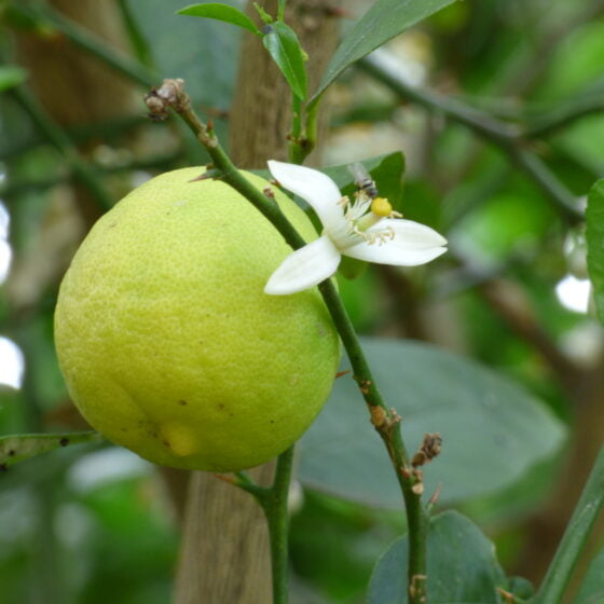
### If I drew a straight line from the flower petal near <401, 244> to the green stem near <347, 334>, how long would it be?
Around 23 mm

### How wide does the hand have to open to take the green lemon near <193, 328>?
Around 52 mm

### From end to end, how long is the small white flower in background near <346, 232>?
Around 33 mm

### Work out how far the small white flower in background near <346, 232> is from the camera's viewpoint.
Around 264 mm

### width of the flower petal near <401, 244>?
Around 9 mm

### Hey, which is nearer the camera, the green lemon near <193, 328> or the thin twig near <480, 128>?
The green lemon

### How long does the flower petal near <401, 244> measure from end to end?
Around 19 mm

